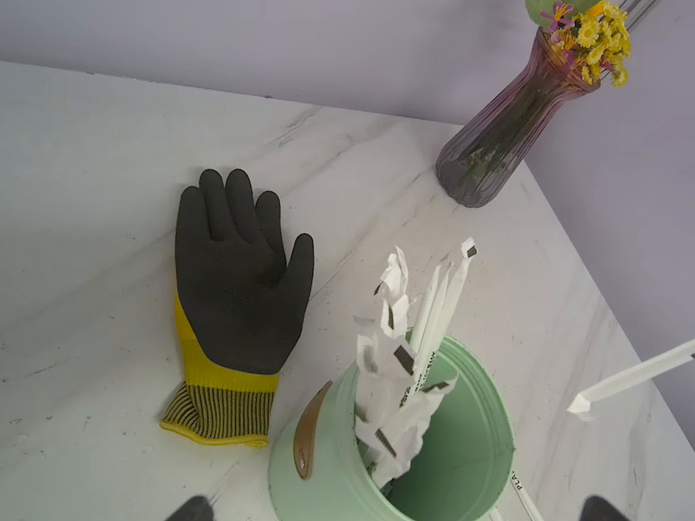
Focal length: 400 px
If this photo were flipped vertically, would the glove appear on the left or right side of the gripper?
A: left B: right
A: left

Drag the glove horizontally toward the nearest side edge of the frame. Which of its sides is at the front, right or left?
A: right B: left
B: left

